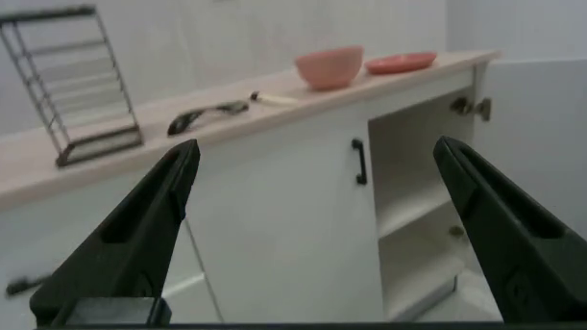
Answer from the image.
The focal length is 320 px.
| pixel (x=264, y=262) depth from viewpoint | 24.4 inches |
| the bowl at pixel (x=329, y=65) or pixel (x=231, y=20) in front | the bowl at pixel (x=329, y=65) |
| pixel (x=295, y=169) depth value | 23.7 inches |
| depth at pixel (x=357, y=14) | 50.6 inches |
